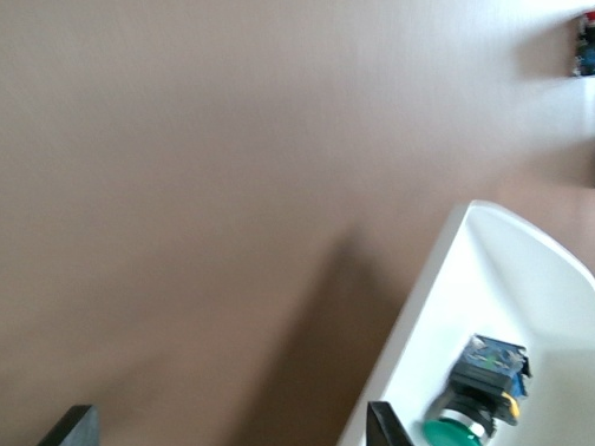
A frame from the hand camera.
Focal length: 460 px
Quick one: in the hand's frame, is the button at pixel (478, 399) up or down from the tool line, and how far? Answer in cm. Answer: down: 5.5
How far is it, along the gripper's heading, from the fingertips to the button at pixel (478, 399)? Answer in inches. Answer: 5.3
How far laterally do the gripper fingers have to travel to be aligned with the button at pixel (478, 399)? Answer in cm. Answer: right: 15.3
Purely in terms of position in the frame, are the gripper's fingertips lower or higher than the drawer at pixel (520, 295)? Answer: lower
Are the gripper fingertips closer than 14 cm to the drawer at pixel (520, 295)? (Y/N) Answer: N
